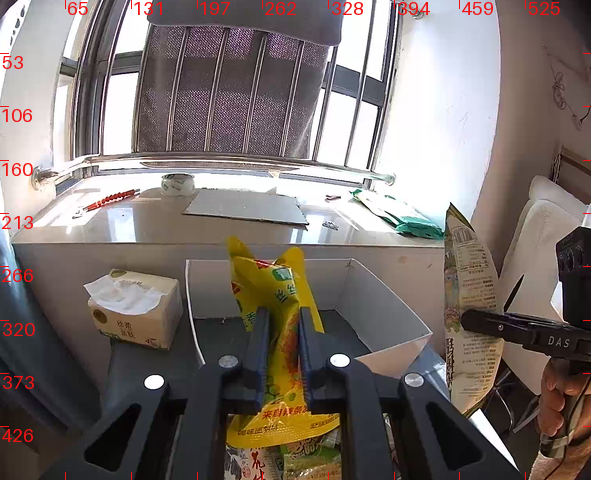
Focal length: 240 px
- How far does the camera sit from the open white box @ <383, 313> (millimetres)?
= 363
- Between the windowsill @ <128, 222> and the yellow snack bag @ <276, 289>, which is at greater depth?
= windowsill
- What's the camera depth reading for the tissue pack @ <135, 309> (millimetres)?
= 262
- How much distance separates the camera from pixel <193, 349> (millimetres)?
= 320
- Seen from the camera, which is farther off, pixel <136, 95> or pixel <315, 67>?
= pixel <315, 67>
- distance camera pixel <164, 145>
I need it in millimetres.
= 664
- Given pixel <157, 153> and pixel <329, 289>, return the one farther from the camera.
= pixel <157, 153>
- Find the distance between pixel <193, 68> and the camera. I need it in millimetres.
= 575
